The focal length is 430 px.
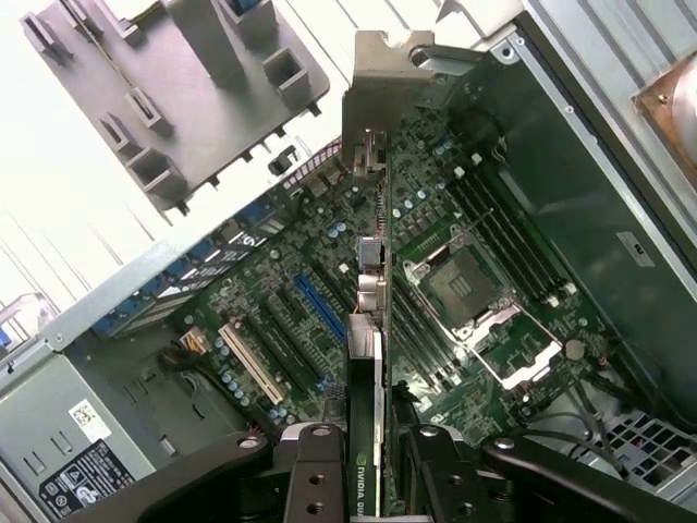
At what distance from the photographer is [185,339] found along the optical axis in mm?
377

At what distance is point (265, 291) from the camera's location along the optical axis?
1.312 ft

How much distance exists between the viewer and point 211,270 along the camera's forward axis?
34.3 centimetres

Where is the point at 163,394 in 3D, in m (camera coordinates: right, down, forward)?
(-0.137, 0.096, 0.317)

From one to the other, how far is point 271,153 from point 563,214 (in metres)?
0.243

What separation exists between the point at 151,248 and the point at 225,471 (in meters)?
0.187

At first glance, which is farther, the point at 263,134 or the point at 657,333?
the point at 263,134

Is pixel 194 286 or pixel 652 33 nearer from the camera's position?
pixel 194 286

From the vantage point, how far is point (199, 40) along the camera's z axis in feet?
1.081

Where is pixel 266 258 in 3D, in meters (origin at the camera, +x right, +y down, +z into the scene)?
(-0.076, -0.007, 0.400)

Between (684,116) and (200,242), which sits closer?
(200,242)

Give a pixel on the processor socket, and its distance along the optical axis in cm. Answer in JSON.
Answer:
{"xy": [468, 288], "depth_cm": 40.2}

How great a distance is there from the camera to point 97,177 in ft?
1.356

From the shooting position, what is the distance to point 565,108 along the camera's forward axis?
0.253 m

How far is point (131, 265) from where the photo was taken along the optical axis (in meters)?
0.247

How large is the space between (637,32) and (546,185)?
0.233 meters

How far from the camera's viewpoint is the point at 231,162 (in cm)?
41.4

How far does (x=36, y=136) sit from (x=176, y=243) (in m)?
0.283
